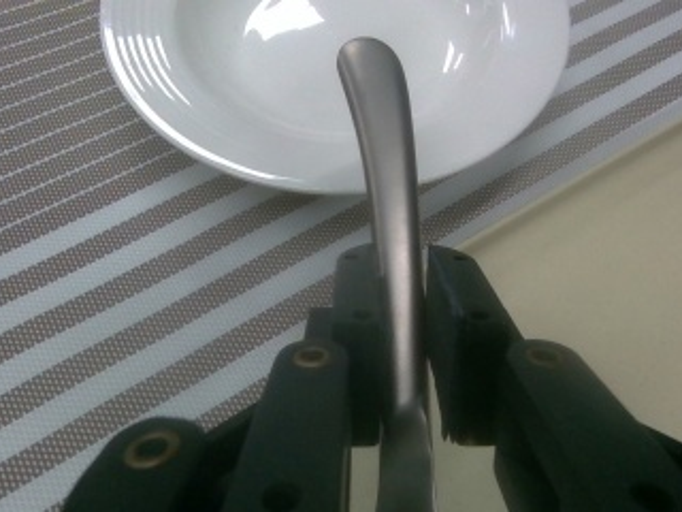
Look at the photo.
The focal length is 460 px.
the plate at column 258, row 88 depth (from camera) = 225 millimeters.
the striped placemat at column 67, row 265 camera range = 193 millimeters.
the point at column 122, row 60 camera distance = 195 millimeters.
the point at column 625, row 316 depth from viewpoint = 186 millimeters.
